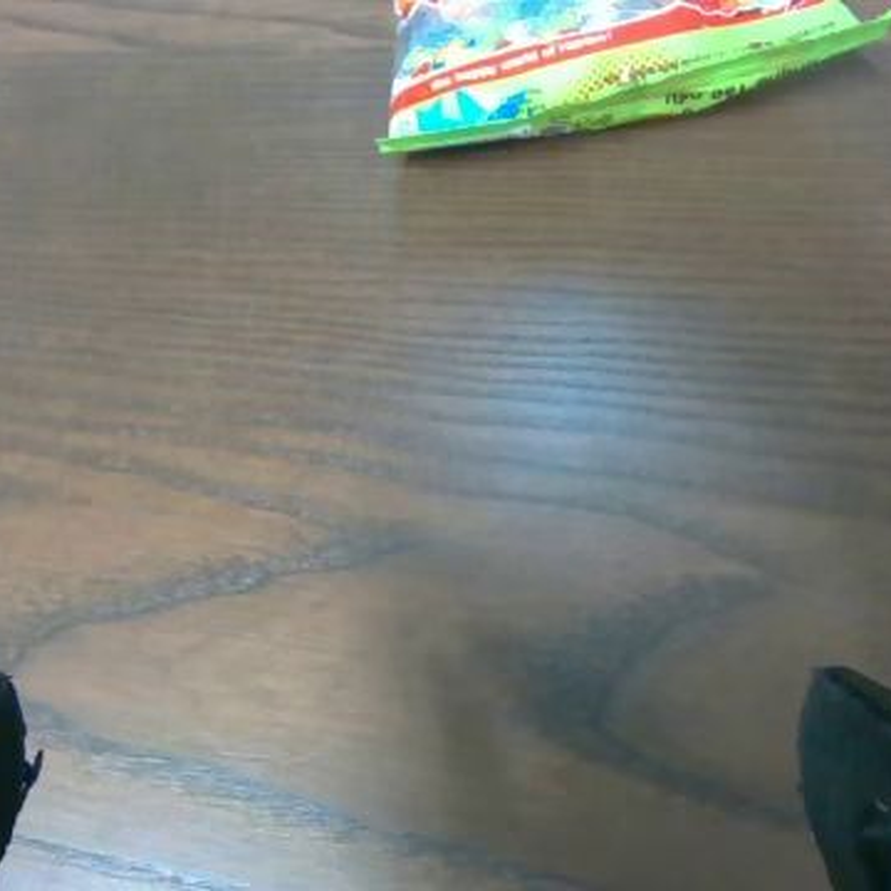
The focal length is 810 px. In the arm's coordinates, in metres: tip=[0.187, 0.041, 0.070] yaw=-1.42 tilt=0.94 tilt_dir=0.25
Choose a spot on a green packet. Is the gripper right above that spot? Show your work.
Green packet: pixel (520, 70)
Where the gripper would land: (458, 799)
Gap right in the image ≈ 0.026 m
Gap up in the image ≈ 0.191 m
Image right, in the arm's axes = (cos(yaw), sin(yaw)) = (cos(-1.42), sin(-1.42)) = (0.150, -0.989)
Image up, in the arm's axes = (-sin(yaw), cos(yaw)) = (0.989, 0.150)
Move = gap right × image right + gap up × image up = 0.026 × (0.150, -0.989) + 0.191 × (0.989, 0.150) = (0.193, 0.003) m
Target = tip + move = (0.187, 0.041) + (0.193, 0.003) = (0.380, 0.044) m
Distance to move = √(0.193² + 0.003²) = 0.193 m
Lined up (within 0.02 m)? 0.193 ≥ 0.02, so no
